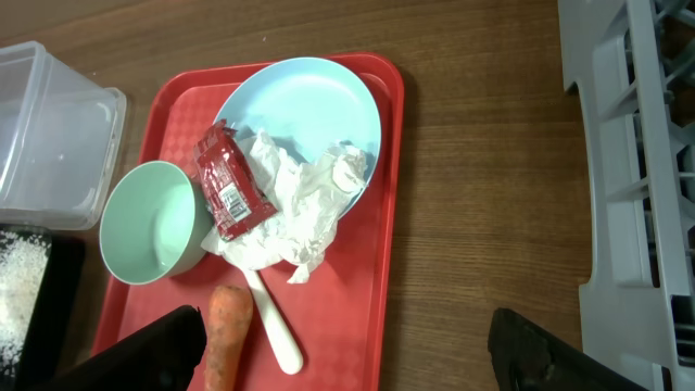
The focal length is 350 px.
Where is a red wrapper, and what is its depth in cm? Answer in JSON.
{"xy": [240, 204], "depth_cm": 31.1}
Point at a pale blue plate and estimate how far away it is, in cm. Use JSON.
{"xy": [305, 99], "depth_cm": 35.8}
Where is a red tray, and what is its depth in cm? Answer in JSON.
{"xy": [331, 307], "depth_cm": 30.3}
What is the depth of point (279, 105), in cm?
36.7
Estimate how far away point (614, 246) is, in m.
0.202
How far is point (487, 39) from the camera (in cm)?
31.8
